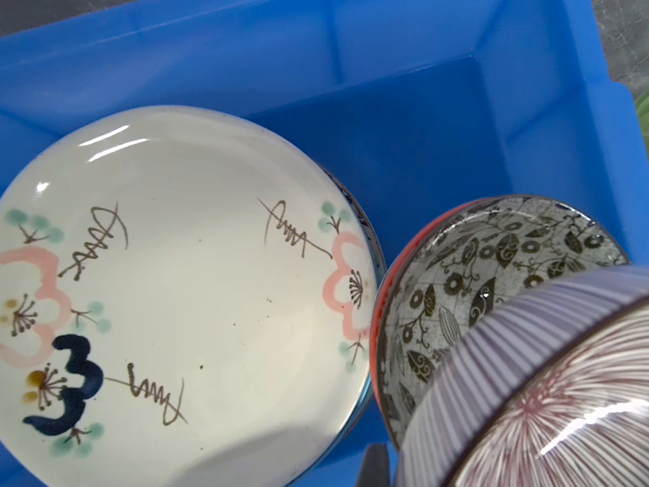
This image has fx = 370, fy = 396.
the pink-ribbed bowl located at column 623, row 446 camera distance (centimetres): 10.6
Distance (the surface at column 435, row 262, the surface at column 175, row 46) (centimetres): 14.2
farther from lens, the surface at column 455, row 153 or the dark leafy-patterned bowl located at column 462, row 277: surface at column 455, row 153
